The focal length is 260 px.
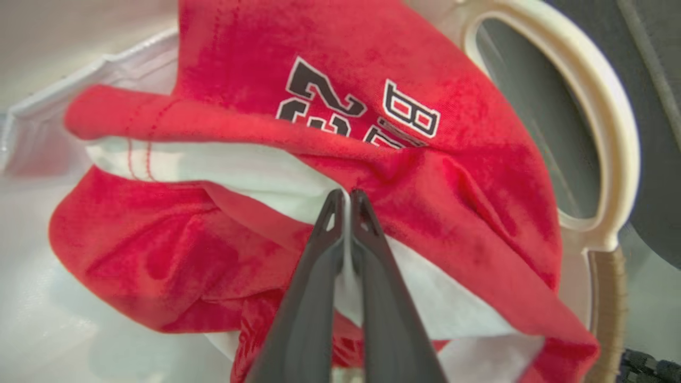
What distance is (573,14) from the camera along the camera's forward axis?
21.3 cm

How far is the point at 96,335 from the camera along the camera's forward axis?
0.429 feet

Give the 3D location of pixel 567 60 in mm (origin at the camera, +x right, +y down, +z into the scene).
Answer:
(76, -41, 85)

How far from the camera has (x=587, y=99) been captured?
0.087m

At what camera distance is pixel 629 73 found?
0.653 ft

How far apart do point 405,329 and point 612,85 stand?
0.100m

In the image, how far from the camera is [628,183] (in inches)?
3.47

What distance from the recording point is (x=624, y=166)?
0.284 feet

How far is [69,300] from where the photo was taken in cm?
12.7

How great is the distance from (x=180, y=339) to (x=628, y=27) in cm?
37.0

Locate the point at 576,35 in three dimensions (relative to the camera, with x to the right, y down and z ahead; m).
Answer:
(0.076, -0.048, 0.081)

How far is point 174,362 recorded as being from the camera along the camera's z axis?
138mm

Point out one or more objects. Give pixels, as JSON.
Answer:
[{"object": "striped red garment", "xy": [458, 176]}]
